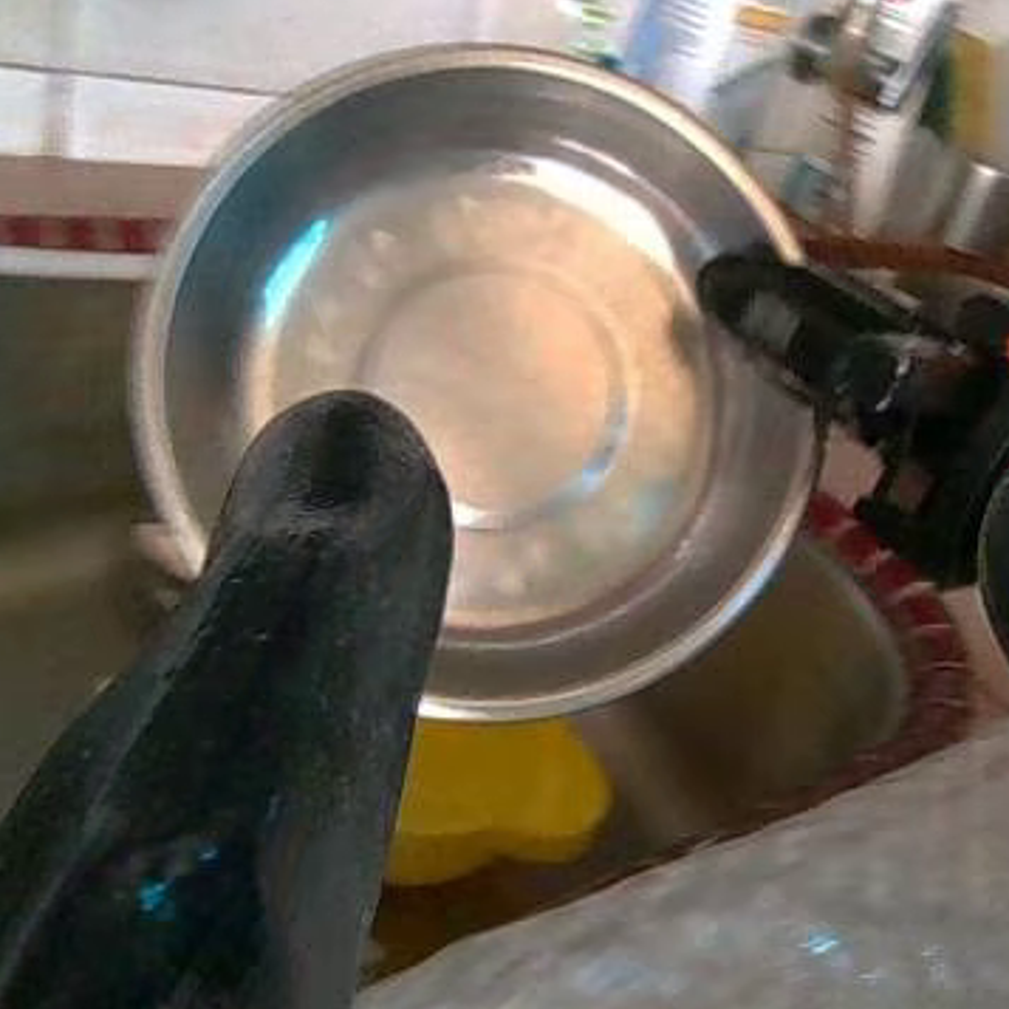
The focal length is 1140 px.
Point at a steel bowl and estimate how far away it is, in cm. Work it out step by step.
Location: (467, 233)
Edge pixels: (205, 193), (782, 555)
Apparent size = √((782 − 205)² + (555 − 193)²) = 681 px
Actual size ≈ 15.7 cm
Distance from the camera = focal length × actual size ÷ apparent size = 1140 × 15.7 ÷ 681 = 26.3 cm
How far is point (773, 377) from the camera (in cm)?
27.5
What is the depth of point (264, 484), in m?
0.088
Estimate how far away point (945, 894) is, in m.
0.234
